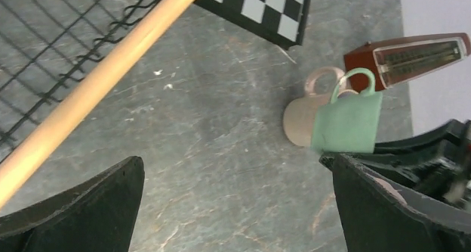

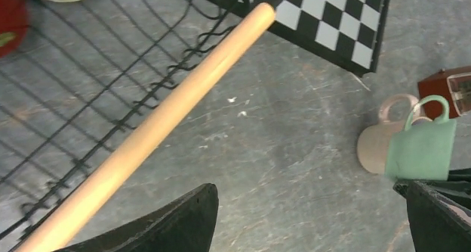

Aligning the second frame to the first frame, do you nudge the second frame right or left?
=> Left
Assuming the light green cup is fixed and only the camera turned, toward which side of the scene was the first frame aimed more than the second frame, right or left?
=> Right
